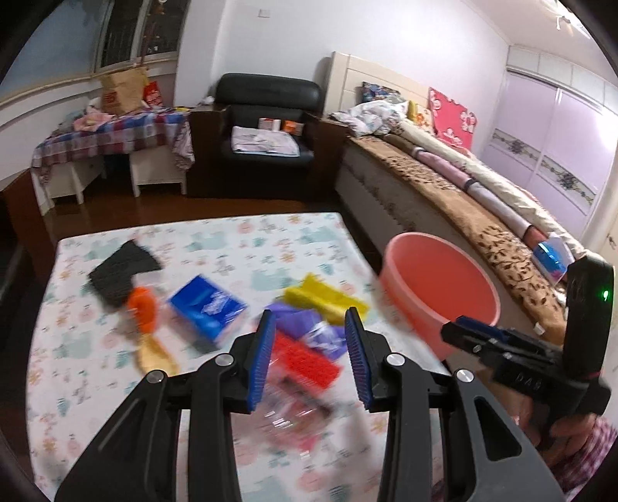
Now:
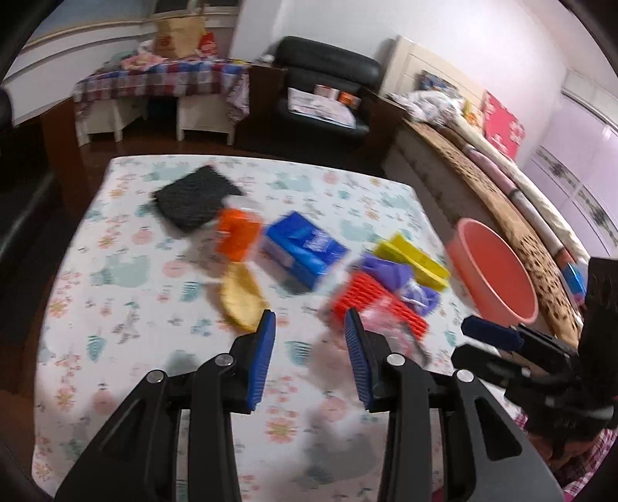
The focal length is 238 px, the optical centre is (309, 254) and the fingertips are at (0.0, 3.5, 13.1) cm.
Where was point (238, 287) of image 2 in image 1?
[152, 353]
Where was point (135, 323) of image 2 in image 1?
[87, 387]
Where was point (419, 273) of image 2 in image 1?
[329, 313]
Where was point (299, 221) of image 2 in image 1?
[201, 285]
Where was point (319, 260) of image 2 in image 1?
[216, 323]
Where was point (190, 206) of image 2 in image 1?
[115, 283]
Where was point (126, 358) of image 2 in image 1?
[84, 415]
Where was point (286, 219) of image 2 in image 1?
[186, 287]
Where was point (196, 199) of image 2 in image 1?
[120, 276]
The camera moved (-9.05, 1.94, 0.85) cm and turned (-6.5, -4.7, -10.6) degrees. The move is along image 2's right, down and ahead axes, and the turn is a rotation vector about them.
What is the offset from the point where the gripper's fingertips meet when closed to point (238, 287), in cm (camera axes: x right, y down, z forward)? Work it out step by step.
Match in image 1: (152, 353)
Lens distortion: too large to triangulate
Depth by eye ≈ 19.0 cm
Right of the camera ≈ -5.9 cm
Down from the camera ≈ 2.7 cm
From the fingertips = (right, down, depth) − fingertips = (-5.9, 2.7, 19.0) − (0.0, 3.5, 13.1) = (-5.9, -0.8, 5.9) cm
Between the fingers? no
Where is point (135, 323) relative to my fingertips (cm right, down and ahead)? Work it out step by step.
Match in image 1: (87, 387)
Lens distortion: too large to triangulate
Depth by eye ≈ 15.0 cm
Right of the camera ≈ -14.2 cm
Down from the camera ≈ 5.6 cm
From the fingertips = (right, down, depth) − fingertips = (-14.2, 5.6, 15.0) − (0.0, 3.5, 13.1) = (-14.2, 2.1, 1.9) cm
Between the fingers? no
